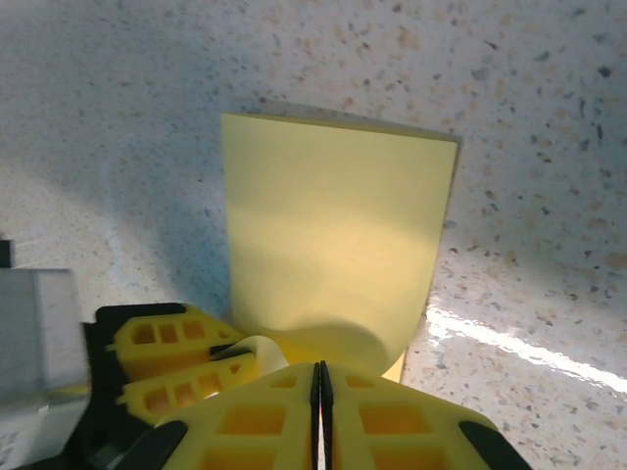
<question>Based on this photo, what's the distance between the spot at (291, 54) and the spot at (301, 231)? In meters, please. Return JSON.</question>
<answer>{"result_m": 0.067}</answer>
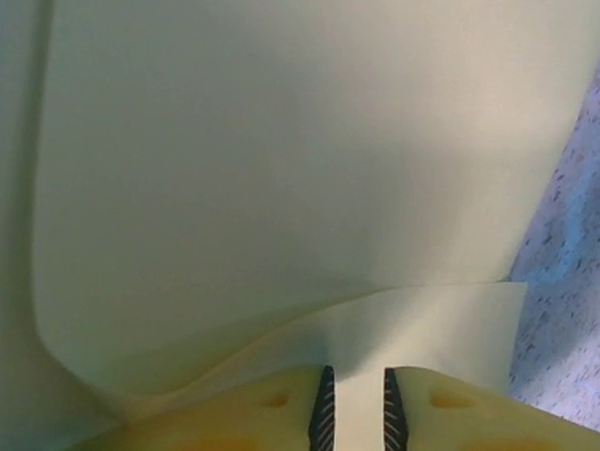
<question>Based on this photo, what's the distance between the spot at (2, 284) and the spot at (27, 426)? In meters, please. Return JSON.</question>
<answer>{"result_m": 0.017}</answer>
